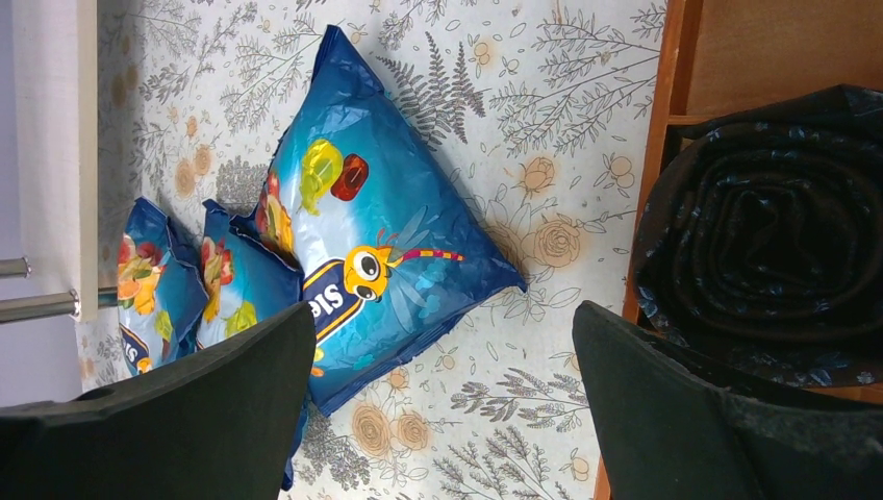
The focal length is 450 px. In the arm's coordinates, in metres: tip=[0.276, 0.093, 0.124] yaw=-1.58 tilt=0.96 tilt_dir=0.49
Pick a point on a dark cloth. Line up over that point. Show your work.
Dark cloth: at (758, 252)
Where the gripper would land: (568, 274)
Offset right in the image: about 0.086 m
Offset up in the image: about 0.018 m
Image right, in the arm's axes = (cos(yaw), sin(yaw)) = (cos(-1.58), sin(-1.58)) = (-0.009, -1.000)
Image up, in the arm's axes = (-sin(yaw), cos(yaw)) = (1.000, -0.009)
Move = offset right * image right + offset up * image up = 0.086 * (-0.009, -1.000) + 0.018 * (1.000, -0.009) = (0.017, -0.086) m
Goal = tip + move = (0.276, 0.093) + (0.017, -0.086) = (0.293, 0.007) m
Distance to move = sqrt(0.017^2 + (-0.086)^2) = 0.088 m
Already lined up (within 0.02 m)? 0.088 >= 0.02, so no
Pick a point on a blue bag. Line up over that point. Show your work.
Blue bag: at (362, 213)
Where the gripper would land: (568, 274)
Offset right in the image: about -0.109 m
Offset up in the image: about 0.035 m
Image right, in the arm's axes = (cos(yaw), sin(yaw)) = (cos(-1.58), sin(-1.58)) = (-0.009, -1.000)
Image up, in the arm's axes = (-sin(yaw), cos(yaw)) = (1.000, -0.009)
Move = offset right * image right + offset up * image up = -0.109 * (-0.009, -1.000) + 0.035 * (1.000, -0.009) = (0.036, 0.109) m
Goal = tip + move = (0.276, 0.093) + (0.036, 0.109) = (0.312, 0.202) m
Distance to move = sqrt(0.036^2 + 0.109^2) = 0.115 m
Already lined up (within 0.02 m)? 0.115 >= 0.02, so no
